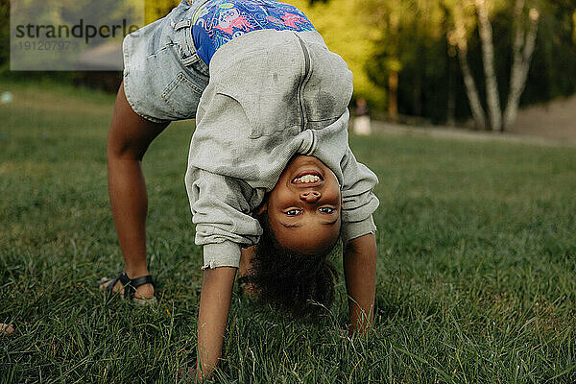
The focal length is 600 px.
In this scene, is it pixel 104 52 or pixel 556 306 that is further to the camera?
pixel 104 52

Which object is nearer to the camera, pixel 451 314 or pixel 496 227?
pixel 451 314

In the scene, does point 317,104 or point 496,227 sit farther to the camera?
point 496,227

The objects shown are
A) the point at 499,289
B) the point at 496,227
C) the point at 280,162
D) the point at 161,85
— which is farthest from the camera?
the point at 496,227

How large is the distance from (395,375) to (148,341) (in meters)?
0.87

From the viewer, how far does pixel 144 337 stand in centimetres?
213

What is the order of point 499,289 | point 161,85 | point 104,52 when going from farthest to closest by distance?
point 104,52, point 499,289, point 161,85

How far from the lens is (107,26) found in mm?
19641

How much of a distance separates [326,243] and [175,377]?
0.61 m

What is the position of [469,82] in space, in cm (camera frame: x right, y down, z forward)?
(690, -417, 2261)

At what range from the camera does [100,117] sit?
1350 centimetres

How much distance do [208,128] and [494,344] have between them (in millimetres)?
1164

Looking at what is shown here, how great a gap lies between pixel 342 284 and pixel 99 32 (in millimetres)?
19952

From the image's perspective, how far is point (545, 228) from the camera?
386 cm

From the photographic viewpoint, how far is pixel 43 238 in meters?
3.32

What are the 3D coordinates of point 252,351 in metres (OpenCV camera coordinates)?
(-0.11, 0.52, 1.93)

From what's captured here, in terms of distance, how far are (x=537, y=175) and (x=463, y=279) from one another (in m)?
5.21

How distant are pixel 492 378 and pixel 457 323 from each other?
1.60 ft

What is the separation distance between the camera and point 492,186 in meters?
6.23

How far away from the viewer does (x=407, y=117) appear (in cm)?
2731

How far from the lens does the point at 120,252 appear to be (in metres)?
3.19

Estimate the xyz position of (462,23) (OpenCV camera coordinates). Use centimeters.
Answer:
(591, -571, 2020)

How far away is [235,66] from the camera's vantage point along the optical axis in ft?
5.67
